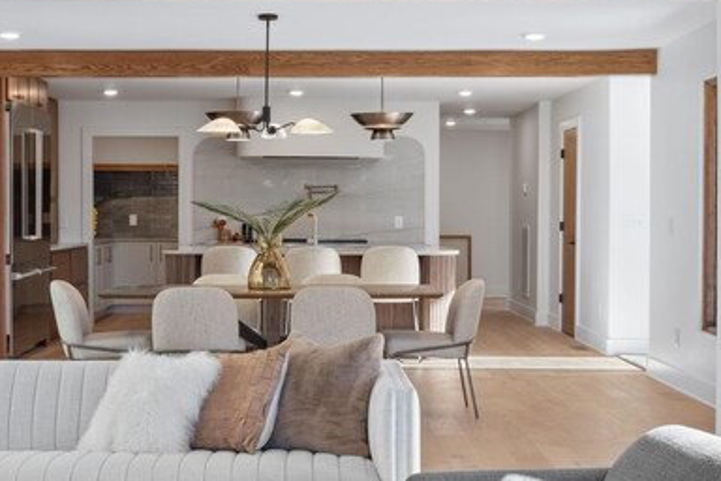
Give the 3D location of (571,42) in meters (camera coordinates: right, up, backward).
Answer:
(1.46, 1.37, -8.22)

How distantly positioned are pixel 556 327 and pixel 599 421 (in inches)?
208

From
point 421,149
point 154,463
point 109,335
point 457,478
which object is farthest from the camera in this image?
point 421,149

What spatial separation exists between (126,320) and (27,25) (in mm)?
5517

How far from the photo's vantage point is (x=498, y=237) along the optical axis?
15.0 metres

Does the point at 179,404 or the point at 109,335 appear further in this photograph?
the point at 109,335

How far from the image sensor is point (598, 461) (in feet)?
18.4

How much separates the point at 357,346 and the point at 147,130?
8.82 m

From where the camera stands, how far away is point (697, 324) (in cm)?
775

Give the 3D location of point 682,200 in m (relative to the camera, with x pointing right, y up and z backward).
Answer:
(2.17, 0.27, -8.06)

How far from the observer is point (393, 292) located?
699cm

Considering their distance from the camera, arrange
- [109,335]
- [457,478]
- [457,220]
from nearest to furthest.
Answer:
[457,478] < [109,335] < [457,220]

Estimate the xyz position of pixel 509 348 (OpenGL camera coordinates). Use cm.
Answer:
(131, -95, -1040)

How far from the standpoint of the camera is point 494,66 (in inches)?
340

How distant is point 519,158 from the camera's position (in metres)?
13.9

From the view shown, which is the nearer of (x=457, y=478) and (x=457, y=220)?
(x=457, y=478)

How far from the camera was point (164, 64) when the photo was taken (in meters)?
8.50

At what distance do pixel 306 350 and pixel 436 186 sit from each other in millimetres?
8549

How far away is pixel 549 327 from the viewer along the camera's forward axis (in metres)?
12.2

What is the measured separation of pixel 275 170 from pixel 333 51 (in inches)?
167

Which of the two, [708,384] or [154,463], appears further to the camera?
[708,384]

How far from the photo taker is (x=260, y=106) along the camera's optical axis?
12.1 metres

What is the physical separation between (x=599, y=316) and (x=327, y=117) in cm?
354
